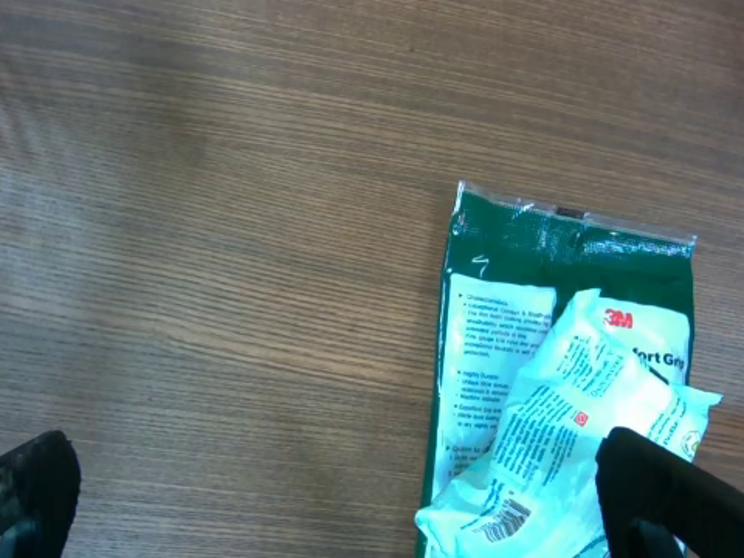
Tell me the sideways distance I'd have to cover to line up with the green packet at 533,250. Probably 9.6 cm right.
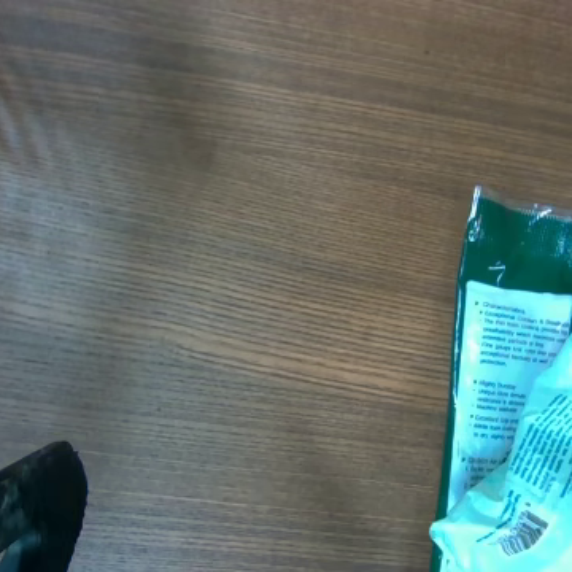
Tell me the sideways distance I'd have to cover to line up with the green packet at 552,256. Probably 9.6 cm right.
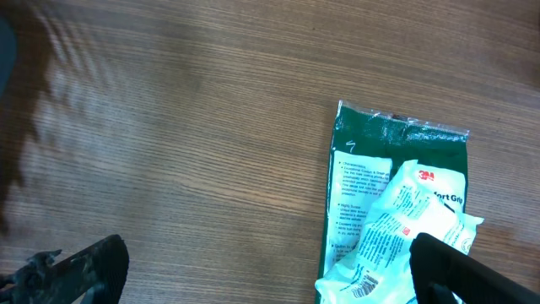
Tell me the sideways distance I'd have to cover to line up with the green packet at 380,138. Probably 10.0 cm right.
